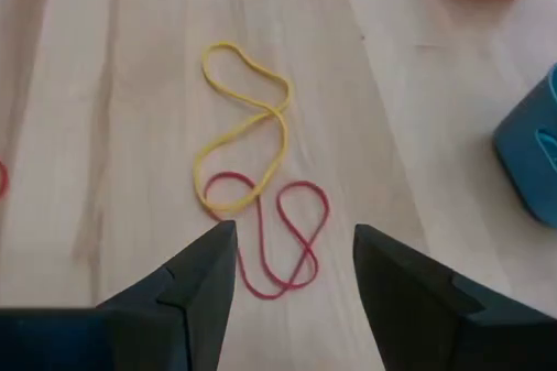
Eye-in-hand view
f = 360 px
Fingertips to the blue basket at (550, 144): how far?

7.7 in

